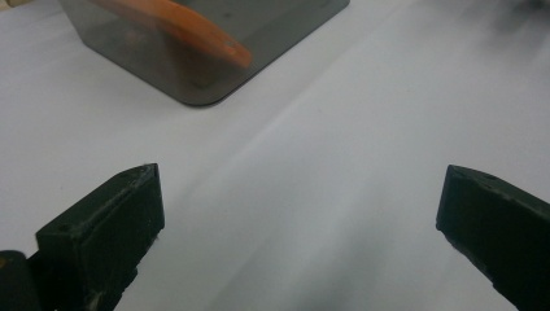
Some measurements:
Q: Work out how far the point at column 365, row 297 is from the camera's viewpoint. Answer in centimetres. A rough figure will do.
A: From the lens, the point at column 365, row 297 is about 13 cm away.
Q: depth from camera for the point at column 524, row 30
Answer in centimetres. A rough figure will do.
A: The range from the camera to the point at column 524, row 30 is 27 cm.
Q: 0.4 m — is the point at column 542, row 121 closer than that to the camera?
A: Yes
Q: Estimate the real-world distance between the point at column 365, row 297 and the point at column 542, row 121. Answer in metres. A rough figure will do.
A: The point at column 542, row 121 lies at a distance from the point at column 365, row 297 of about 0.18 m.
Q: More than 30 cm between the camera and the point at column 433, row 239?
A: No
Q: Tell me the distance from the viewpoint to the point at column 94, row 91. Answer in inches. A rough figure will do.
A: The estimated depth of the point at column 94, row 91 from the camera is 8 in.
